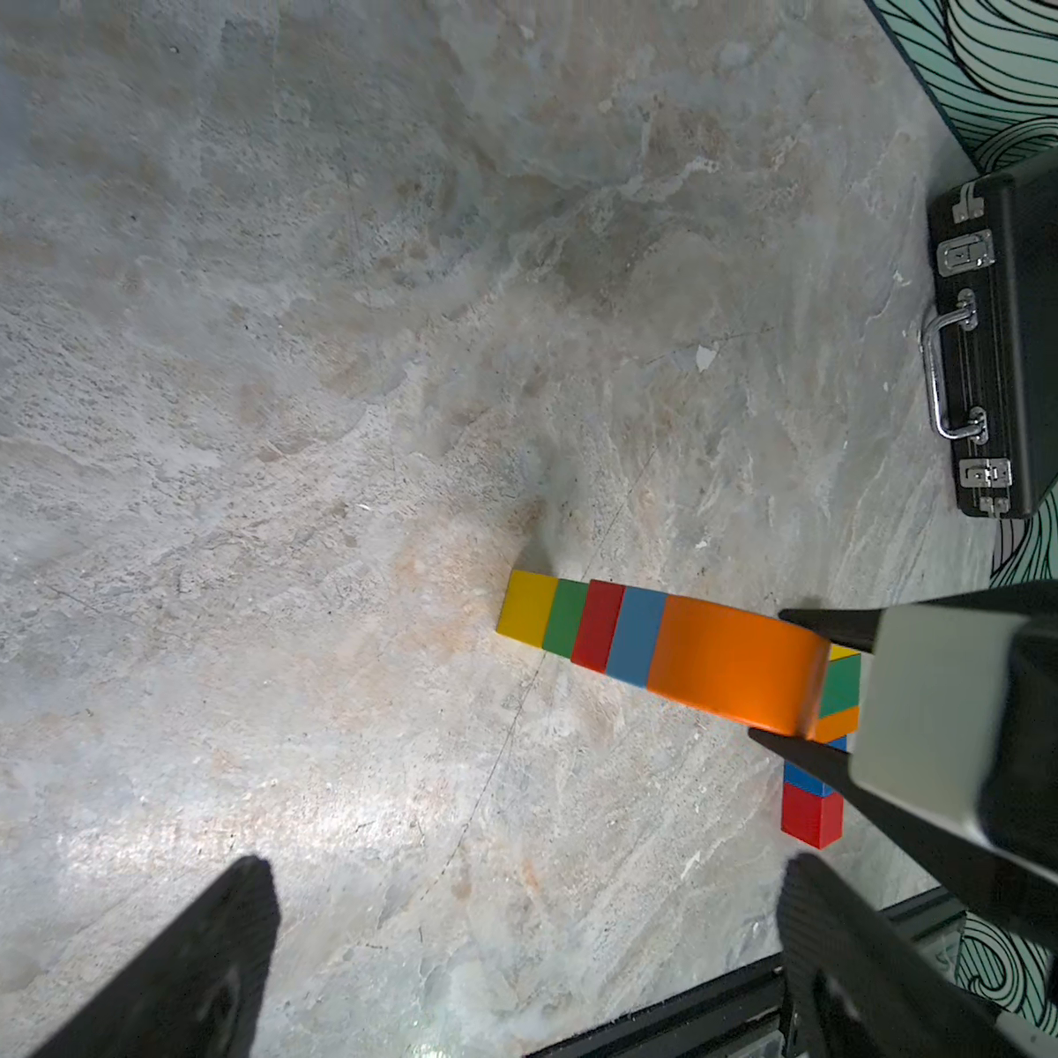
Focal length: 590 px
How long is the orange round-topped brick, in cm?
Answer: 5.2 centimetres
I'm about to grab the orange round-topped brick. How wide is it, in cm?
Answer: 3.2 centimetres
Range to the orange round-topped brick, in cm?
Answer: 18.7 centimetres
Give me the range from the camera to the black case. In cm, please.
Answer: 53.5 centimetres
